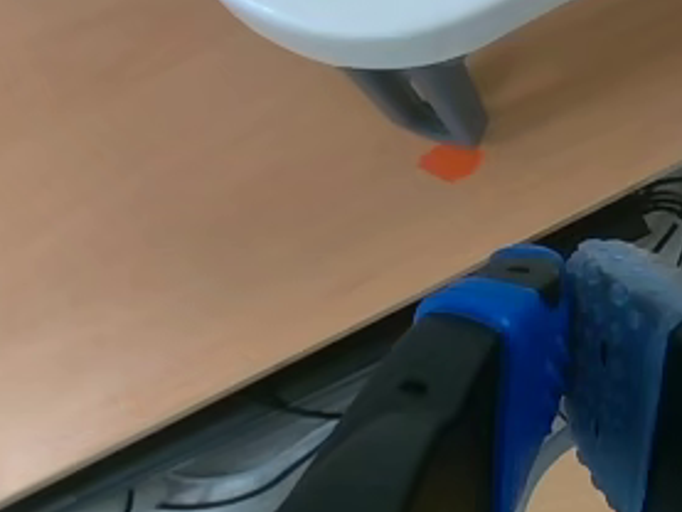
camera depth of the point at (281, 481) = 128.4cm.
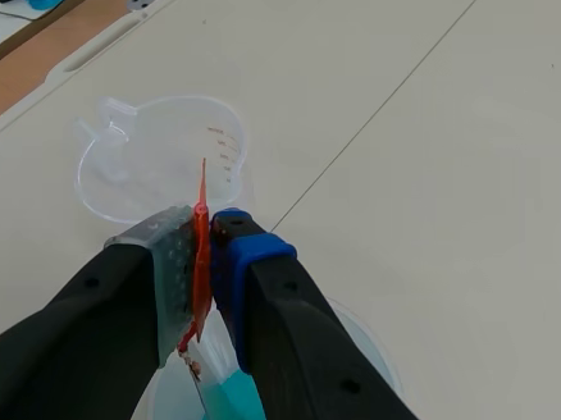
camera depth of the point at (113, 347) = 8.5cm.
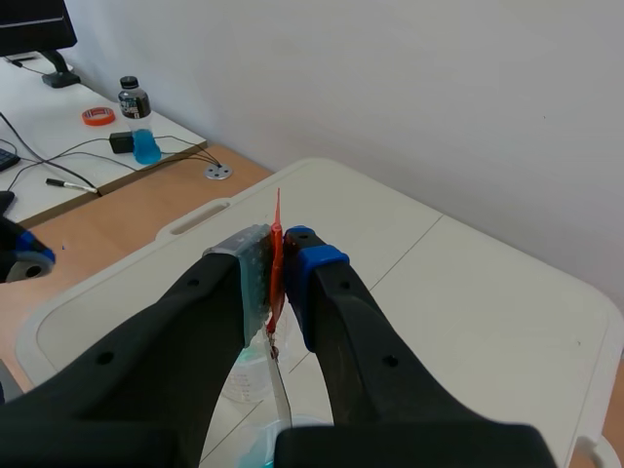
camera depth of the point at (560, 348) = 45.2cm.
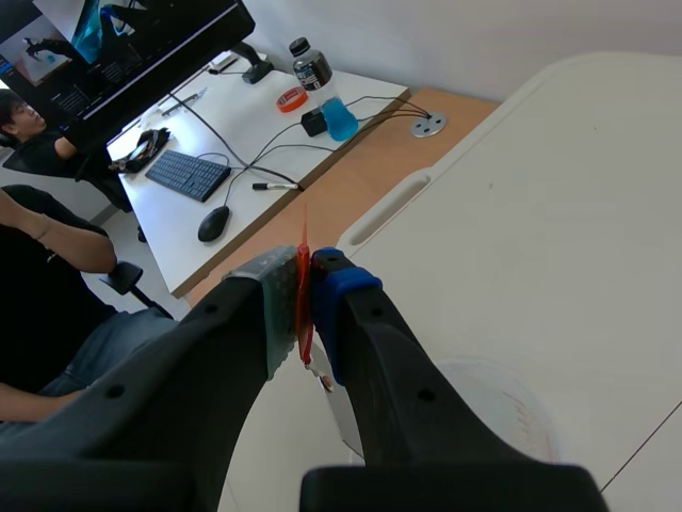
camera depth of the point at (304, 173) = 93.3cm.
